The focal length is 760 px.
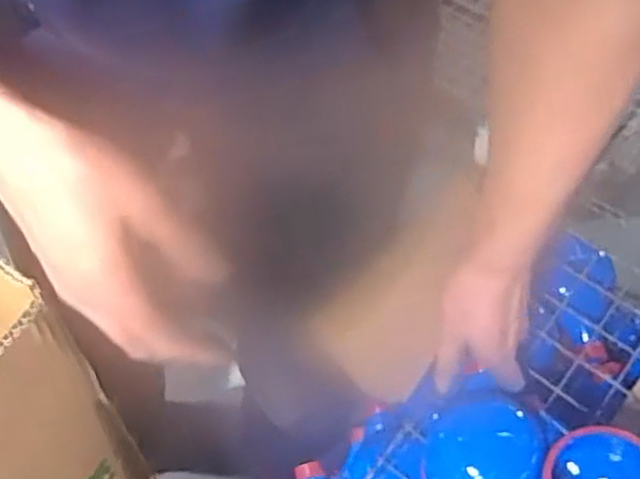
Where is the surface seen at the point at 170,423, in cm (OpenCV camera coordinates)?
(-22.1, 27.3, 109.1)

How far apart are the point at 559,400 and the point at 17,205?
463mm

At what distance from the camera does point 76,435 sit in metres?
0.500

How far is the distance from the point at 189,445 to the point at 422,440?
56.7cm

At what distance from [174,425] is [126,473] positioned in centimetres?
46.0

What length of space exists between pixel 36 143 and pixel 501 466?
1.203 feet

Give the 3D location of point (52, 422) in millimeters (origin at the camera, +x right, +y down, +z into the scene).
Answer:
(-167, 114, 456)

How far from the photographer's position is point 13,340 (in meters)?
0.381

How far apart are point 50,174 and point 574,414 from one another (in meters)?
0.462

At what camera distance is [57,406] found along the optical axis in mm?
452

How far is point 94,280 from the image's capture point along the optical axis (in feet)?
1.193

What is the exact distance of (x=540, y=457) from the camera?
53.3 centimetres

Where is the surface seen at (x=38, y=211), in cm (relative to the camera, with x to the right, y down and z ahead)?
(-13.2, -1.3, 35.3)

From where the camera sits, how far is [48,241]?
36.3 cm

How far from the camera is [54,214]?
35.2 cm

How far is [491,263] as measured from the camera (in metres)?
0.506

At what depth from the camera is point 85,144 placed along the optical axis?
360 mm
